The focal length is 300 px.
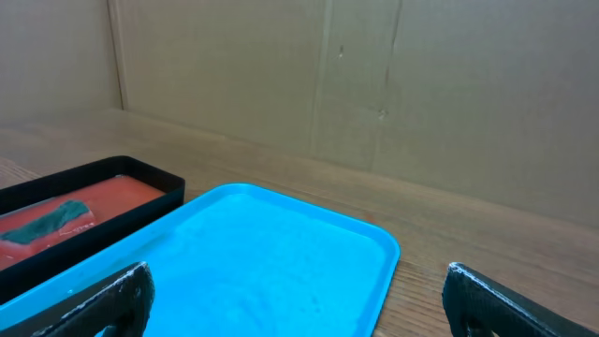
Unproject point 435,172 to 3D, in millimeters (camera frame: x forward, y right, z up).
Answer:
(562, 258, -10)

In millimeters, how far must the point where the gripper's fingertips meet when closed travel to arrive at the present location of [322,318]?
230

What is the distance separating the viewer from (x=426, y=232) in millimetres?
437

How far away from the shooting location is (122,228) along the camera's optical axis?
1.230 ft

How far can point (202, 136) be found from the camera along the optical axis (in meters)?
0.773

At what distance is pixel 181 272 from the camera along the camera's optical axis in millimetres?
340

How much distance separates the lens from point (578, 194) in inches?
18.38

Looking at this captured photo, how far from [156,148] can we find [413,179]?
1.819 feet

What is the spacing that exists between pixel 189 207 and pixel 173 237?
57 mm

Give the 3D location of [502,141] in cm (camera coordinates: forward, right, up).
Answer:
(49.7, 33.9, 4.2)

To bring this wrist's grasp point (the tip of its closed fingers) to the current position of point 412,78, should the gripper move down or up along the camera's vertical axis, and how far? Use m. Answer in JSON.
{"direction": "up", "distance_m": 0.193}

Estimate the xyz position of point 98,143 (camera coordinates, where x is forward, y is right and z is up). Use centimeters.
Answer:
(69.6, -45.8, 5.5)

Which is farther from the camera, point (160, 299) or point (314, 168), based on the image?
point (314, 168)

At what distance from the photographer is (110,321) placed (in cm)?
7.5

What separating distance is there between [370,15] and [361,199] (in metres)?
0.328

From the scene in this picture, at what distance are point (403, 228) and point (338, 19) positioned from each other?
397mm

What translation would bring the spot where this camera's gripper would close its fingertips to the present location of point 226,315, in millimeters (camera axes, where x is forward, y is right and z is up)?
(198, -68, -108)

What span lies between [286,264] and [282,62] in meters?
0.450

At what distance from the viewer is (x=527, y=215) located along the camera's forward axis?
1.623ft

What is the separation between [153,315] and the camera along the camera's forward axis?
0.289 m

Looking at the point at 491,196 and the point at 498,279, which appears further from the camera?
the point at 491,196

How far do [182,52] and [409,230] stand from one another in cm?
69.5

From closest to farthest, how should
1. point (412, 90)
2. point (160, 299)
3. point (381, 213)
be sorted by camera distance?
point (160, 299), point (381, 213), point (412, 90)

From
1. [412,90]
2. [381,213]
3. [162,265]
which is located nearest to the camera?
[162,265]

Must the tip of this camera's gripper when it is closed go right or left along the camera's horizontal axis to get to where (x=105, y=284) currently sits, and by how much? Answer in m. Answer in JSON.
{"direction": "left", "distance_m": 0.047}

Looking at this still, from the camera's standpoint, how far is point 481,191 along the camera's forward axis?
534 millimetres
